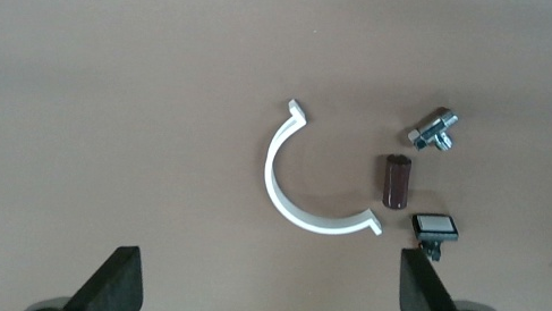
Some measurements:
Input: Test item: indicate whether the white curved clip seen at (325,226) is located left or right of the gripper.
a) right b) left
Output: a
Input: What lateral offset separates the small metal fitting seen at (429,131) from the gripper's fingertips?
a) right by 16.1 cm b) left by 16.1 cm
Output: a
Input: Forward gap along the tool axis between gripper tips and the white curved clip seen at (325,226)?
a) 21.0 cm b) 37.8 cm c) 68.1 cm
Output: b
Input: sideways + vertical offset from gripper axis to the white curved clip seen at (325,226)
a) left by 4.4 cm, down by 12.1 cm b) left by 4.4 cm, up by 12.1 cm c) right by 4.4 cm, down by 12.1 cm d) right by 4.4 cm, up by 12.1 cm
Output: c
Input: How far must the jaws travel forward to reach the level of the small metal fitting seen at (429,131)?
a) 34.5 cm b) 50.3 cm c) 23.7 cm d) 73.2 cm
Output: a
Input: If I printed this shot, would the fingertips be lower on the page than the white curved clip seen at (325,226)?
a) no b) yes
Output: b
